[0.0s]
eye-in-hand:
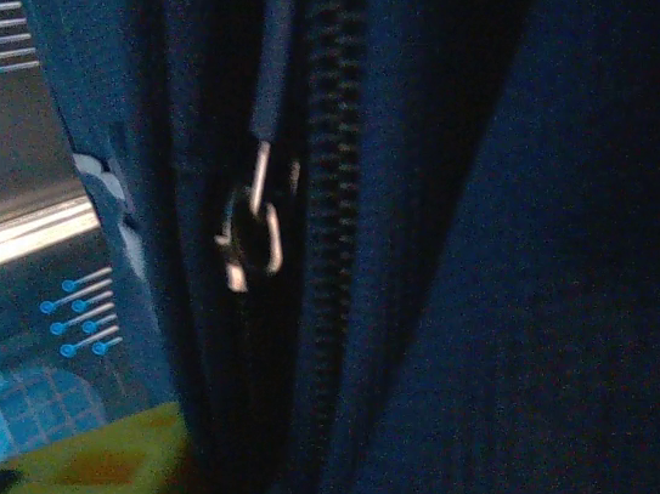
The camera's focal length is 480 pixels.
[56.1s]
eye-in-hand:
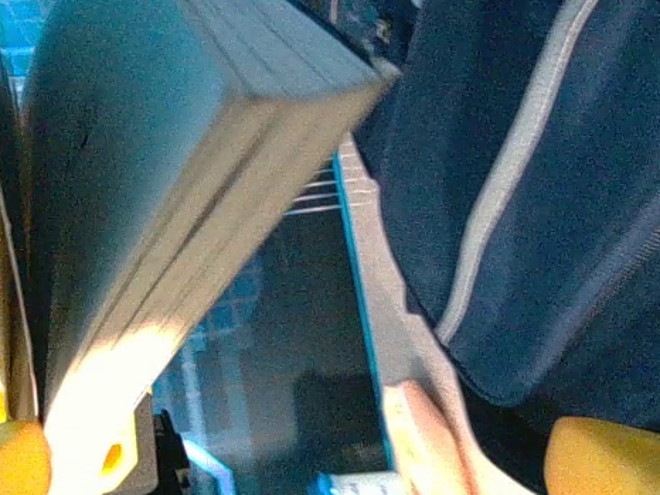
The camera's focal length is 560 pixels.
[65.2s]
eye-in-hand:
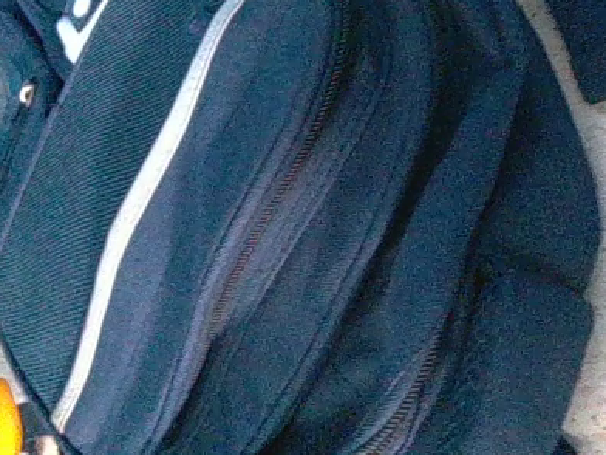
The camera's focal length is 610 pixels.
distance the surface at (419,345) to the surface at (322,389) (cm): 3.9
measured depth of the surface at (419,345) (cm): 16.9
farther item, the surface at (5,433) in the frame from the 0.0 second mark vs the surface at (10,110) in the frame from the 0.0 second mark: surface at (5,433) in the frame from the 0.0 second mark
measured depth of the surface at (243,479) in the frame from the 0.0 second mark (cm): 6.7
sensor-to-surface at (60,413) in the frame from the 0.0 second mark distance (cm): 64.4
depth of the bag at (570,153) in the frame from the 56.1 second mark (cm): 18.0
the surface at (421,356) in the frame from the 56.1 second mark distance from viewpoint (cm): 53.7
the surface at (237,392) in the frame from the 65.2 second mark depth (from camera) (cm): 20.5
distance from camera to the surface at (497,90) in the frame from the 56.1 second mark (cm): 21.6
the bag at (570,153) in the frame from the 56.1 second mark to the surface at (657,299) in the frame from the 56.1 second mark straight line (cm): 5.1
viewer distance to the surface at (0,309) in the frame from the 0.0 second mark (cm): 66.6
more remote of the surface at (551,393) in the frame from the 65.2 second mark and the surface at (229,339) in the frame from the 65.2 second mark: surface at (229,339) in the frame from the 65.2 second mark
